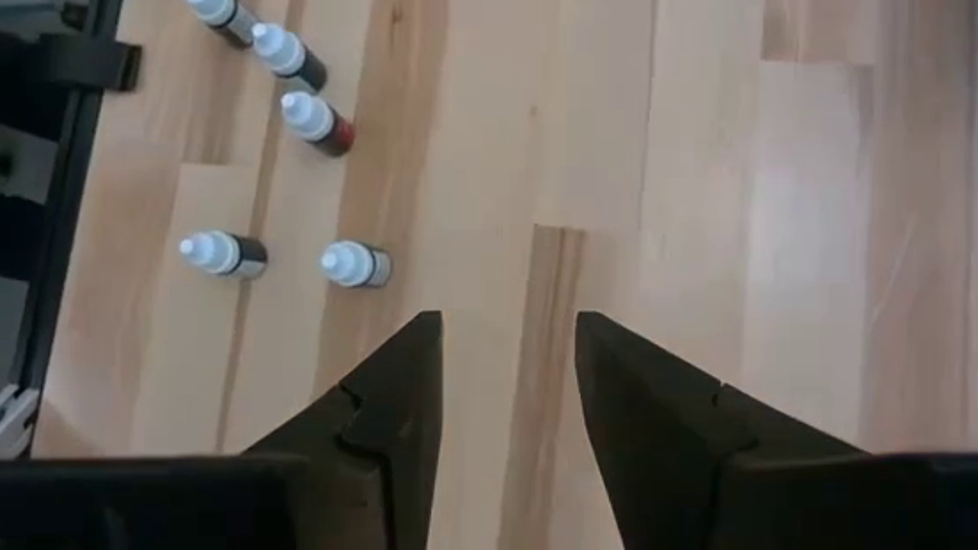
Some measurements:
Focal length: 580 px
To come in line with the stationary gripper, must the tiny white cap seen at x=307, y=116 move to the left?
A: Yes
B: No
B
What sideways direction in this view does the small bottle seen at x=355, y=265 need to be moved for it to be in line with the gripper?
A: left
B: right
B
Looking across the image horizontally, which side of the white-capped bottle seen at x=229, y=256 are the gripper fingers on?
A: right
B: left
A
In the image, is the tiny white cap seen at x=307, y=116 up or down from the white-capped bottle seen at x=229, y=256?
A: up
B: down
A
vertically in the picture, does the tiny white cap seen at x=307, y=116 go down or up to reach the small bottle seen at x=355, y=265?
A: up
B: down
B
